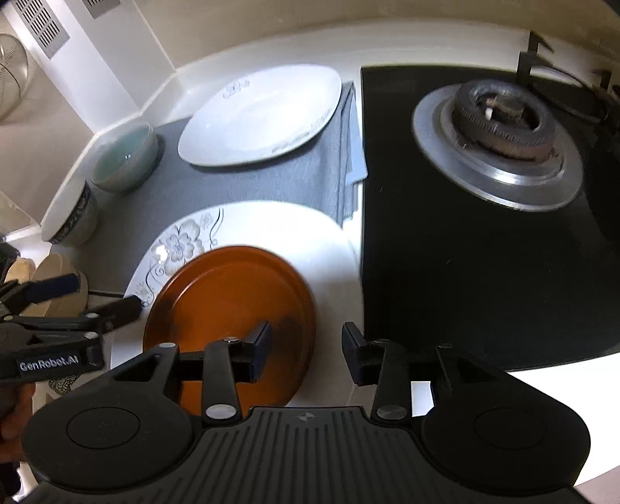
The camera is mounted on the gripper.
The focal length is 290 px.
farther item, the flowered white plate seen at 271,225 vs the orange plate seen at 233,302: the flowered white plate
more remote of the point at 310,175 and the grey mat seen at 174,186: the grey mat seen at 174,186
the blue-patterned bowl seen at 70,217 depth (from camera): 293 mm
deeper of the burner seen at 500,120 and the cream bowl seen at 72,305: the cream bowl
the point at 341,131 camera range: 280 mm
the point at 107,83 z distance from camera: 335 mm
